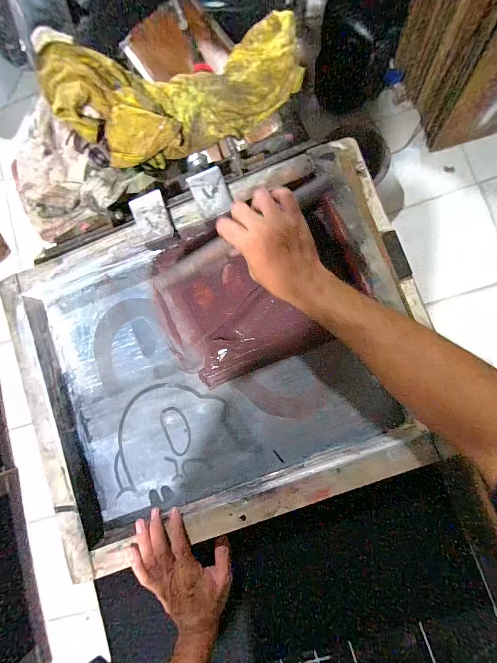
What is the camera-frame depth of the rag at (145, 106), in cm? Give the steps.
Opposite edges: (42, 94), (304, 75)
Real size across the view ≈ 40.7 cm
Apparent size = √((304 - 42)² + (94 - 75)²) = 263 px
Focal length ≈ 290 px
Depth = focal length × real size / apparent size = 290 × 40.7 / 263 = 44.9 cm
